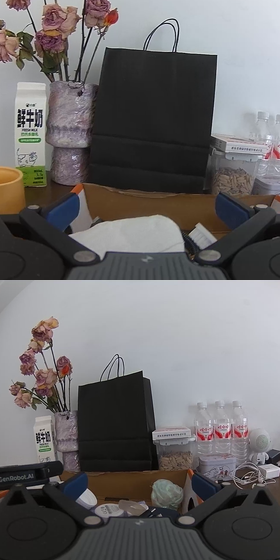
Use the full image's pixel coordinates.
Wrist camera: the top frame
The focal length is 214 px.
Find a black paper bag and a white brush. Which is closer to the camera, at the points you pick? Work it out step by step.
Black paper bag: pixel (155, 122), depth ≈ 44.6 cm
White brush: pixel (202, 236), depth ≈ 18.0 cm
Comparison: 18.0 < 44.6
Closer to the camera: white brush
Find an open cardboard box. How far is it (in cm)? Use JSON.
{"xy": [177, 203], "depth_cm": 30.9}
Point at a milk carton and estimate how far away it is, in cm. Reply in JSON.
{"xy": [30, 133], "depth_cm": 41.0}
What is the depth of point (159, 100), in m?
0.443
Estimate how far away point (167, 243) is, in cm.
16.5
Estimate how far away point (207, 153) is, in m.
0.439
